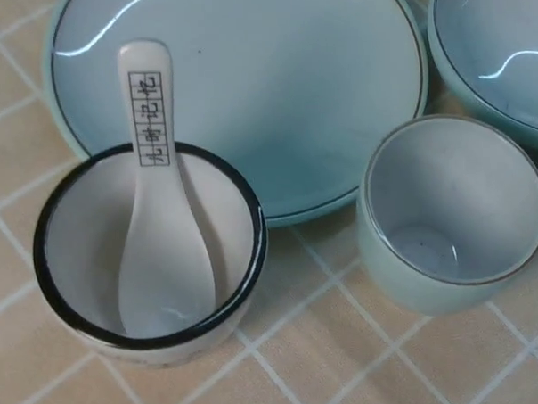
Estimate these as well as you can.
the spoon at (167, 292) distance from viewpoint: 32.4 cm
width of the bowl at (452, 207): 7.1 cm
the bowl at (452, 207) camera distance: 36.4 cm
